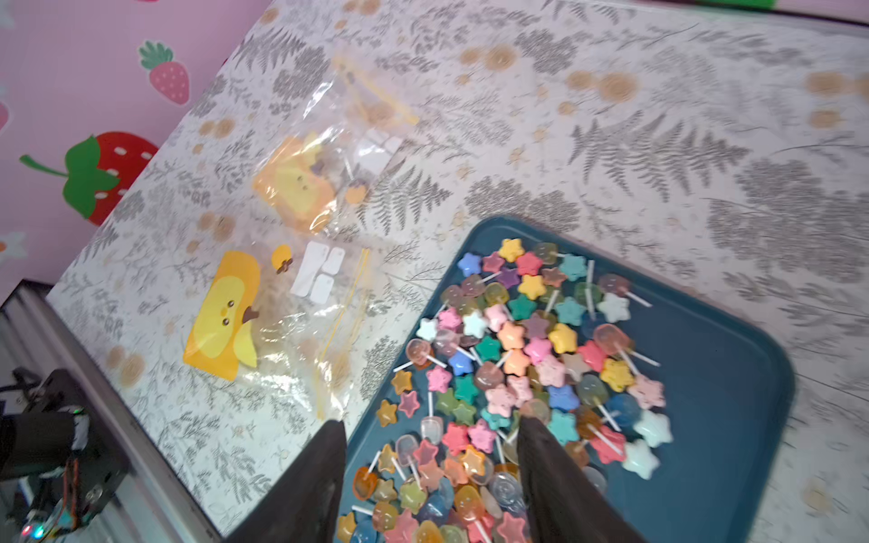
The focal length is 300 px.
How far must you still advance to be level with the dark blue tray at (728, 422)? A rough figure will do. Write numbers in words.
nine centimetres
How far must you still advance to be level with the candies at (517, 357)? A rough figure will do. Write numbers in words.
fourteen centimetres
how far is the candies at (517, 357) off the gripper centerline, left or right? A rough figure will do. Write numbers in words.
eight centimetres to the right
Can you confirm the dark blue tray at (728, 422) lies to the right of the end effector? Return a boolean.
true
